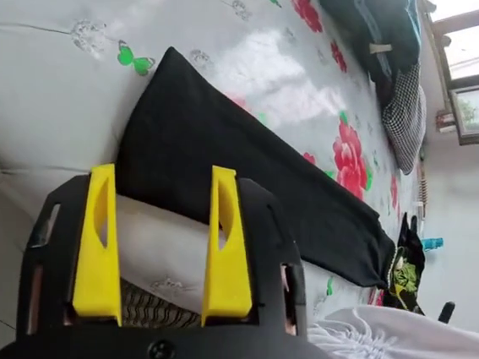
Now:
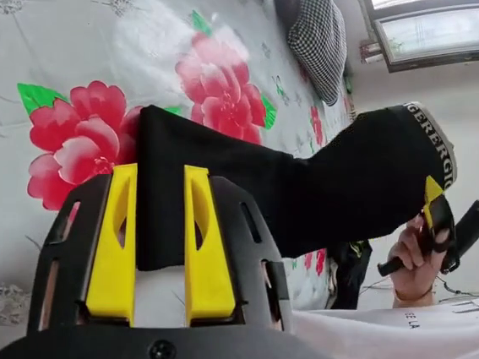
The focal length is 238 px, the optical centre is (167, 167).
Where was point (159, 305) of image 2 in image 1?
[309, 290]
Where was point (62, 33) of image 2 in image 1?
[294, 120]
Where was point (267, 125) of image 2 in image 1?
[367, 189]
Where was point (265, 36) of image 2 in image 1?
[370, 117]
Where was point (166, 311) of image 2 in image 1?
[310, 295]
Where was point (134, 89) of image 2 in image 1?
[318, 159]
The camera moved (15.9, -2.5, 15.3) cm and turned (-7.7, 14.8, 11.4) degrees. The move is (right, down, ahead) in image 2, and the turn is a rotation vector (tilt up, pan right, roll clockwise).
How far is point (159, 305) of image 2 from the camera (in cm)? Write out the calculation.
Match in image 1: (309, 290)
Lens distortion: too large to triangulate
Depth by eye ≈ 19.3 cm
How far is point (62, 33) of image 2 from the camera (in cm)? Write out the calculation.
Match in image 1: (294, 120)
Lens distortion: too large to triangulate
Depth by eye ≈ 16.2 cm
